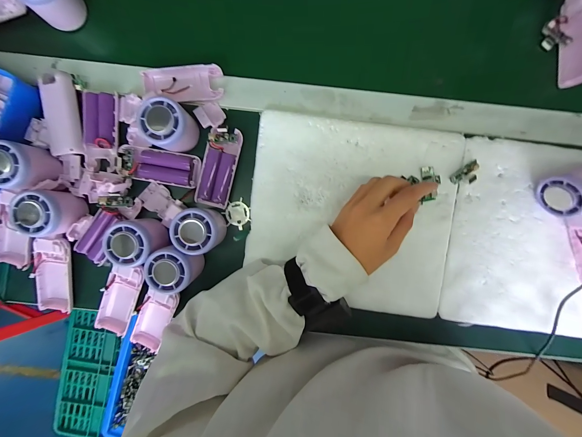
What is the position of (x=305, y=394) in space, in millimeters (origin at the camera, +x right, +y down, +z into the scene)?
(14, 166, 237)

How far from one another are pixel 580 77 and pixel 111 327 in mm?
691

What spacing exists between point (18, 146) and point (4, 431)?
1.65 metres

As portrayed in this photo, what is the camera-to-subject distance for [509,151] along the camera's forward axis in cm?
33.3

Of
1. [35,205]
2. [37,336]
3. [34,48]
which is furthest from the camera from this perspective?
[37,336]

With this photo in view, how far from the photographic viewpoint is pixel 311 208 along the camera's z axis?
339 millimetres

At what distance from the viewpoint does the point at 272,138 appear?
0.33m

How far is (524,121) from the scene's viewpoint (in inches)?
13.18

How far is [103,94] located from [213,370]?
0.36 metres

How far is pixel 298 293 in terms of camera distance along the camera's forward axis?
281 millimetres

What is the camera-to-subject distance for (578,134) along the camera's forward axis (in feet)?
1.11

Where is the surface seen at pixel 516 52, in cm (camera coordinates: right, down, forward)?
(38.7, -28.4, 43.0)

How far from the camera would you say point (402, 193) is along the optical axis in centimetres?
27.1

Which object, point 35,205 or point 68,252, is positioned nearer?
point 35,205

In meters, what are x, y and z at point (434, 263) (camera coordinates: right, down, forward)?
(0.196, 0.061, 0.342)

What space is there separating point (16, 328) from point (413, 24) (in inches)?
50.71

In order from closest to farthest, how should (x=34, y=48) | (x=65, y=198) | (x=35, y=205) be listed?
(x=35, y=205), (x=65, y=198), (x=34, y=48)

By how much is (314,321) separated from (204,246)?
0.16m

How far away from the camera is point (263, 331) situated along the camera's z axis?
279 millimetres

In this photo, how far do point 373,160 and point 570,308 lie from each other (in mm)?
329

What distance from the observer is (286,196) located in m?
0.34

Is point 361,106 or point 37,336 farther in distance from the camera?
point 37,336

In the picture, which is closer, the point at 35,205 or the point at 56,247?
the point at 35,205
